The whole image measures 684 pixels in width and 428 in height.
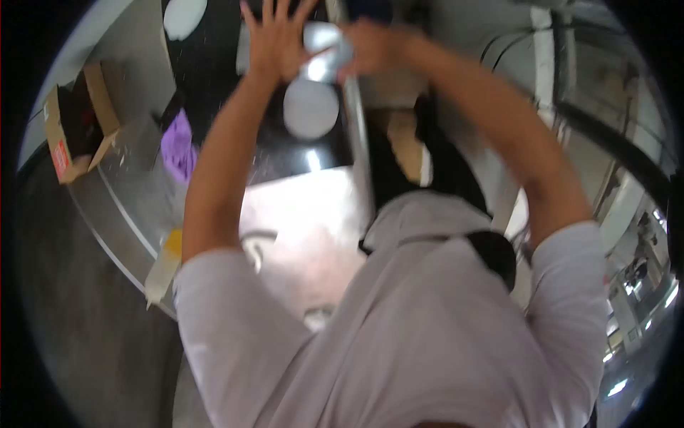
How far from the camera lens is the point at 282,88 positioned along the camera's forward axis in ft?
1.032

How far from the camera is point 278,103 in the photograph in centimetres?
32.6

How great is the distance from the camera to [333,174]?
0.514m

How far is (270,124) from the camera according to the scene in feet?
1.149

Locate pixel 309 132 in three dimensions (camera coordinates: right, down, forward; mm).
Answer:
(-73, -163, 363)

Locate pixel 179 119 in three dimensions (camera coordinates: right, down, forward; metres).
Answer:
(-0.358, -0.217, 0.314)

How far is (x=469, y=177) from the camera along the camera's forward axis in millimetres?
630

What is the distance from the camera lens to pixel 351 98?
354mm

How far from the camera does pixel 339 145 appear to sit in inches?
16.04

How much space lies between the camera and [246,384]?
0.122 meters

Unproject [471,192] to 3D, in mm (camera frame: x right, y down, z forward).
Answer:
(370, -97, 595)

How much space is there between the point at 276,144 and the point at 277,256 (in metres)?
0.345

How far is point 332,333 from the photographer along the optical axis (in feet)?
0.629
